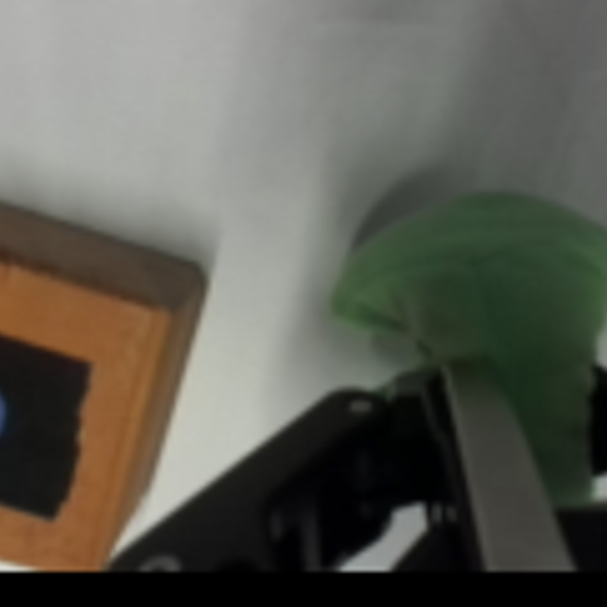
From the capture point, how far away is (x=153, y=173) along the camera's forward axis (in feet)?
0.593

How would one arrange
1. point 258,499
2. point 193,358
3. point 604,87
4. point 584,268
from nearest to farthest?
point 258,499, point 584,268, point 604,87, point 193,358

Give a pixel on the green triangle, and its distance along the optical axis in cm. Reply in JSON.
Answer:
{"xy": [489, 283], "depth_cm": 13.0}

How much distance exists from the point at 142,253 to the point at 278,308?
0.140 feet

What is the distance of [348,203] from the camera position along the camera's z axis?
177mm

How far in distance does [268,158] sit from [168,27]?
4.4 cm

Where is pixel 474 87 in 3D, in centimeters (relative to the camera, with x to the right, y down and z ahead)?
(4.8, -6.1, 16.4)

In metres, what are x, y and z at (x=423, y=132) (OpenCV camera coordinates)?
(0.035, -0.049, 0.169)

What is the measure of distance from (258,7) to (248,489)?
13.0cm

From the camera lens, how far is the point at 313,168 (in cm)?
17.5

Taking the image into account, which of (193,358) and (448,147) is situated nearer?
(448,147)

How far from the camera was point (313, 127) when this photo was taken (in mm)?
172

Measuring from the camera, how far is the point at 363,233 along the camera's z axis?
179mm

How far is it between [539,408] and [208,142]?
116mm

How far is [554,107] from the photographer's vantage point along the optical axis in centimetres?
16.3

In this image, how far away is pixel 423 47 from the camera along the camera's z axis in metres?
0.162

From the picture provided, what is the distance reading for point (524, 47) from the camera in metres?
0.159

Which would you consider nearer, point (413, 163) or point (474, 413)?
point (474, 413)
